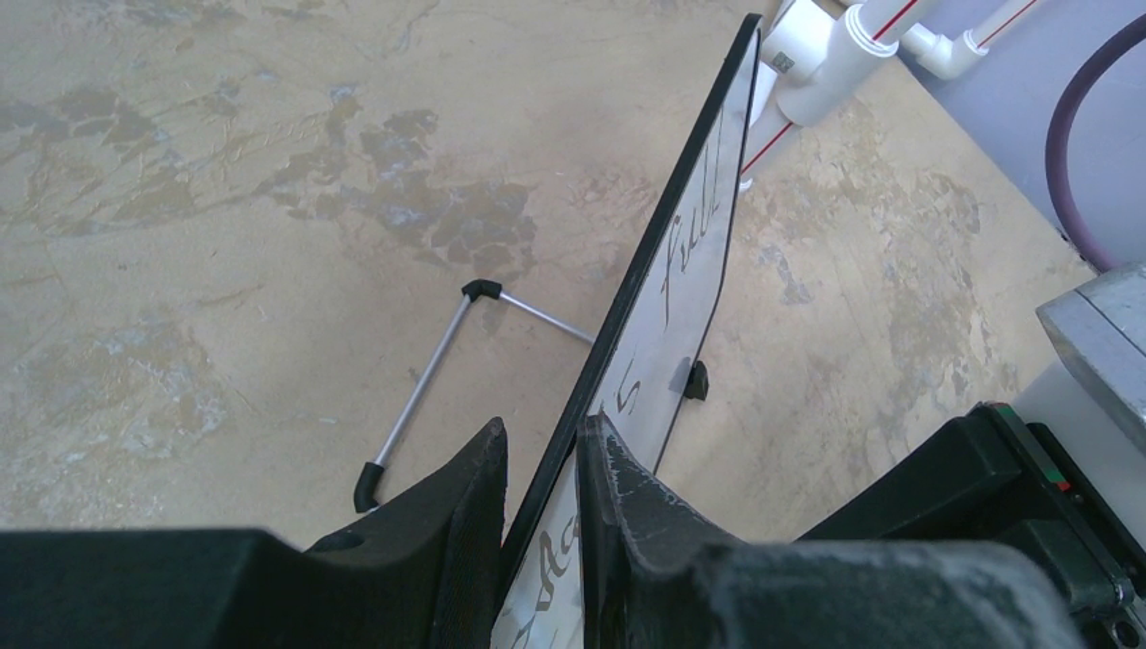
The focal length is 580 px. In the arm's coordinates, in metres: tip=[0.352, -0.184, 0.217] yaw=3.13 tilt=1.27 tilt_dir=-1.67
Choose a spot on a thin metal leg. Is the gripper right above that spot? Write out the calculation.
Thin metal leg: pixel (570, 330)
Where the gripper would land: (457, 512)
Offset right in the picture ≈ 0.064 m
Offset up in the picture ≈ 0.118 m
Picture right, in the arm's axes = (cos(yaw), sin(yaw)) = (cos(3.13), sin(3.13)) = (-1.000, 0.012)
Picture up, in the arm's axes = (-sin(yaw), cos(yaw)) = (-0.012, -1.000)
Move = offset right × picture right + offset up × picture up = 0.064 × (-1.000, 0.012) + 0.118 × (-0.012, -1.000) = (-0.065, -0.117) m
Target = tip + move = (0.352, -0.184) + (-0.065, -0.117) = (0.287, -0.301) m
Length of the move = √((-0.065)² + (-0.117)²) = 0.134 m
Lined up (within 0.02 m)? 0.134 ≥ 0.02, so no
